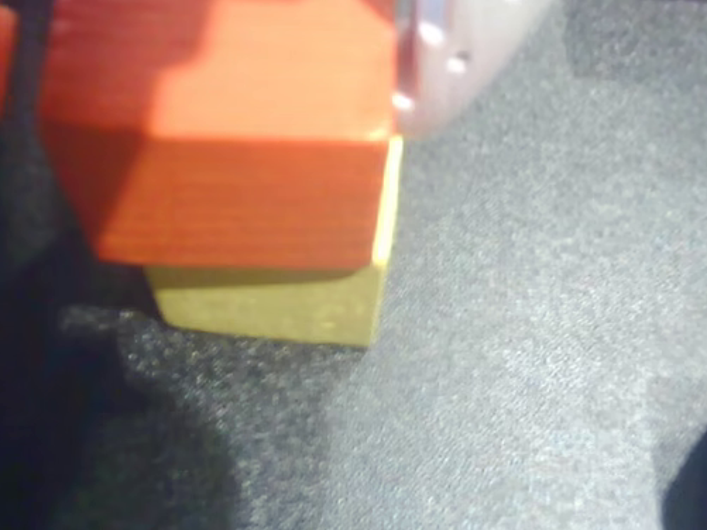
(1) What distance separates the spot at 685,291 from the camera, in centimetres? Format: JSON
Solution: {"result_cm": 13.5}
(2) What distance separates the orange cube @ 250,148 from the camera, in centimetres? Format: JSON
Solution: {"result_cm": 8.0}
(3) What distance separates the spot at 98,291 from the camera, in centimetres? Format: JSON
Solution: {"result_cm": 13.5}
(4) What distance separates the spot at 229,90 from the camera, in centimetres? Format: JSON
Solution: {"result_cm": 7.9}
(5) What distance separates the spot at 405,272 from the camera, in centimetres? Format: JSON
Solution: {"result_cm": 13.6}
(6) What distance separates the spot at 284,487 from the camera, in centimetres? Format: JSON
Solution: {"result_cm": 12.3}
